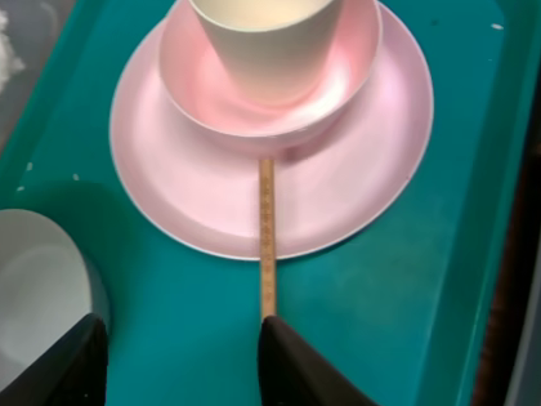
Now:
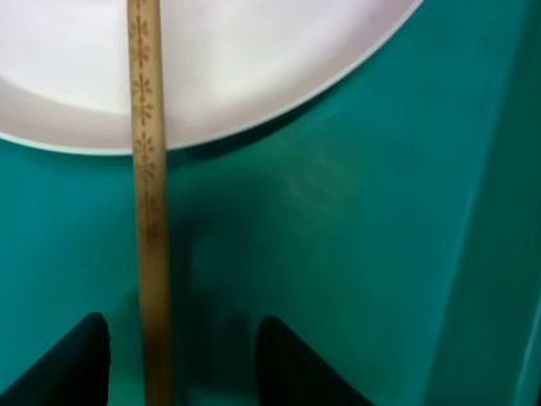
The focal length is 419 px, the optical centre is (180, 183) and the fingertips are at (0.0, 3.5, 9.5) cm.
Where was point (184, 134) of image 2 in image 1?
[283, 250]
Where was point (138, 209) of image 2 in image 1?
[261, 285]
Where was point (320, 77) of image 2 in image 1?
[353, 225]
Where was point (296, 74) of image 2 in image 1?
[341, 222]
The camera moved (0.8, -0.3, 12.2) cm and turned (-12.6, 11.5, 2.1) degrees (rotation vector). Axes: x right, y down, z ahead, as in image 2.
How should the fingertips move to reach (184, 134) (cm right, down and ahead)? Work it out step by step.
Match in image 1: (283, 250)
Lens distortion: small
With the camera's turn undone = (283, 250) rotated by (12.6, -11.5, -2.1) degrees = (197, 154)
Parallax in y = 154 − 134 = 20 px
Pixels from centre = 154 − 183 = -29 px
Depth = (focal length × move down − pixels from centre × move ahead) / parallax = (419 × (-0.3) − (-29) × 12.2) / 20 = (-125.7 − (-353.8)) / 20 = 228.1 / 20 = 11.4 cm
Right of the camera = (x − centre x) × depth / focal length = (184 − 180) × 11.4 / 419 = 0.1 cm
Down from the camera = (y − centre y) × depth / focal length = (134 − 183) × 11.4 / 419 = -1.3 cm
From the fingertips = (right, down, depth) − fingertips = (0.1, -1.3, 11.4) − (0.0, 3.5, 9.5) = (0.1, -4.8, 1.9) cm
Is that point where the fingertips would close? no
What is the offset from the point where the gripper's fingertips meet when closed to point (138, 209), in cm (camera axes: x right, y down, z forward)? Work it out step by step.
Match in image 1: (261, 285)
Lens distortion: small
With the camera's turn undone = (261, 285) rotated by (12.6, -11.5, -2.1) degrees = (176, 188)
Parallax in x = 176 − 138 = 38 px
Pixels from centre = 176 − 180 = -4 px
Depth = (focal length × move right − pixels from centre × move ahead) / parallax = (419 × 0.8 − (-4) × 12.2) / 38 = (335.2 − (-48.8)) / 38 = 384 / 38 = 10.1 cm
Right of the camera = (x − centre x) × depth / focal length = (138 − 180) × 10.1 / 419 = -1.0 cm
Down from the camera = (y − centre y) × depth / focal length = (209 − 183) × 10.1 / 419 = 0.6 cm
From the fingertips = (right, down, depth) − fingertips = (-1.0, 0.6, 10.1) − (0.0, 3.5, 9.5) = (-1.0, -2.9, 0.6) cm
Is that point where the fingertips would close? no
